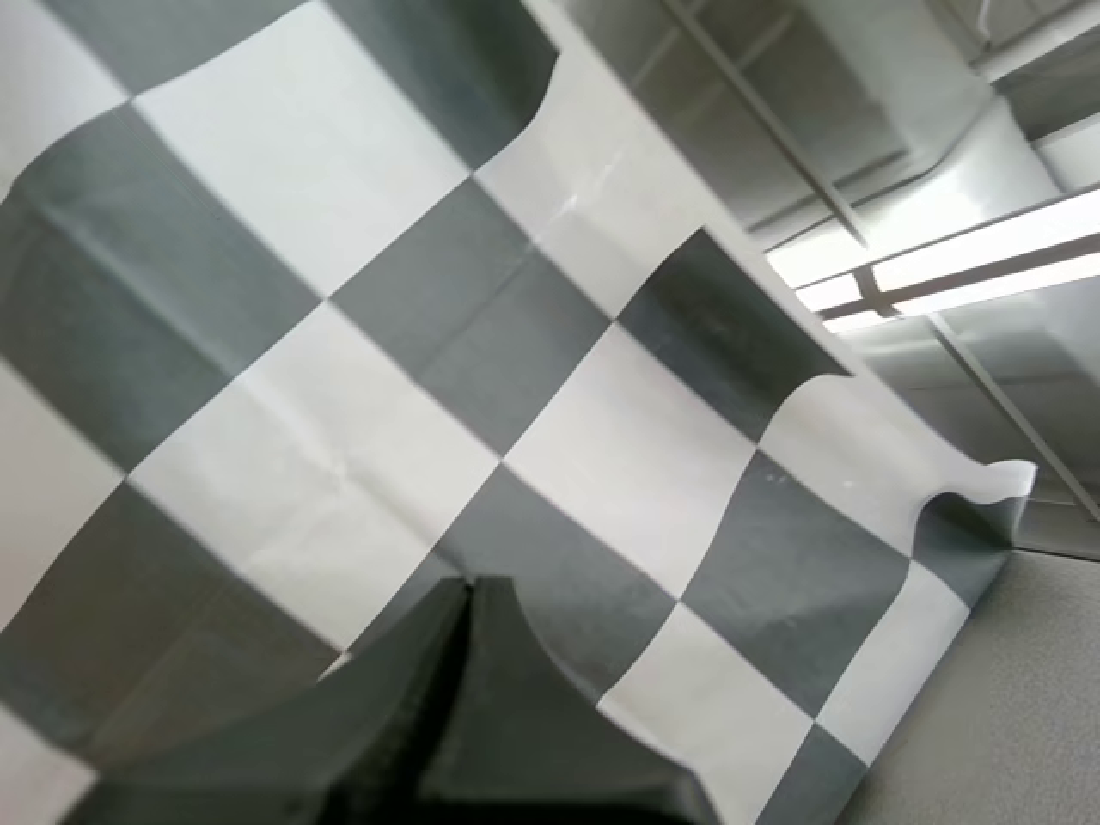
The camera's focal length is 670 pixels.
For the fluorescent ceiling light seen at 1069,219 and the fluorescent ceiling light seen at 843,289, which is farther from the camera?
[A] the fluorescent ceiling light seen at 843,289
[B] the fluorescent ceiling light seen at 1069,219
[A] the fluorescent ceiling light seen at 843,289
